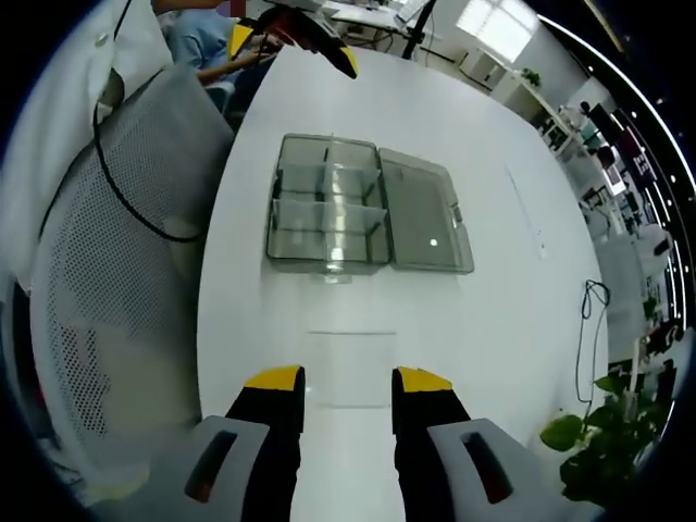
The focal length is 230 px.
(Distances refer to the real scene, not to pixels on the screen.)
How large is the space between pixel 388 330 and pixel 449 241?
132 millimetres

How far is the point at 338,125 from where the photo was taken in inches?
12.70

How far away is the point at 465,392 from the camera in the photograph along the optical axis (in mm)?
230

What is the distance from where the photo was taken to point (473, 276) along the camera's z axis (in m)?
0.285

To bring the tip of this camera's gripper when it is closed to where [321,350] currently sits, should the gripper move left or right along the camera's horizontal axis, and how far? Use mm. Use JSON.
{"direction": "left", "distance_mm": 31}

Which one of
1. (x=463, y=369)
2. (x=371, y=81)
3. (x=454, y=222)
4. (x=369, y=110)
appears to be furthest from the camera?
(x=371, y=81)

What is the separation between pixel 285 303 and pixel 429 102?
0.545 m

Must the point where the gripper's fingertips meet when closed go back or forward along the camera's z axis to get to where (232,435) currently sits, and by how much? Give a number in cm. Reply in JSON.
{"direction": "back", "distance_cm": 7.5}

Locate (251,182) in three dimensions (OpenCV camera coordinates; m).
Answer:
(-0.120, -0.104, 0.255)

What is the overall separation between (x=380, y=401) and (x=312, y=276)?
5.91 inches

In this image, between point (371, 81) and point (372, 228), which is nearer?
point (372, 228)

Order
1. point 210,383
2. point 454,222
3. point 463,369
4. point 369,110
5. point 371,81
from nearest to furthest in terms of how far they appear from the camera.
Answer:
point 210,383 → point 463,369 → point 454,222 → point 369,110 → point 371,81

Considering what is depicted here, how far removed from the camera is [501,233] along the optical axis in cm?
33.2

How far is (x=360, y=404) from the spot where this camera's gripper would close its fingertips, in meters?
0.110

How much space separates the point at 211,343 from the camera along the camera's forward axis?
0.189 meters

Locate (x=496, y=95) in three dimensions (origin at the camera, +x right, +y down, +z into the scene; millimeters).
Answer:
(2340, -2703, 2300)

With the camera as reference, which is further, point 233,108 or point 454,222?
point 233,108

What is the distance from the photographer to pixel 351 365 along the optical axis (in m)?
0.215

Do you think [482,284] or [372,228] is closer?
[372,228]

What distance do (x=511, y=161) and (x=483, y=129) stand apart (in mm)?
113

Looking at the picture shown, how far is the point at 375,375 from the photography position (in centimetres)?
21.6

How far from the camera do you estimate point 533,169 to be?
484mm

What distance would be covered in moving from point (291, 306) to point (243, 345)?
0.209 feet

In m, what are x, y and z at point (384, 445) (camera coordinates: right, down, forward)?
(0.039, 0.194, 0.191)

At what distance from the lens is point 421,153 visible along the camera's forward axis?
34.3cm

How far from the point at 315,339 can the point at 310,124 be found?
31.1 centimetres

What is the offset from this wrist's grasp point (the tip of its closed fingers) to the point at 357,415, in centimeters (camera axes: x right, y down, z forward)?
(0.5, 9.1, 7.3)
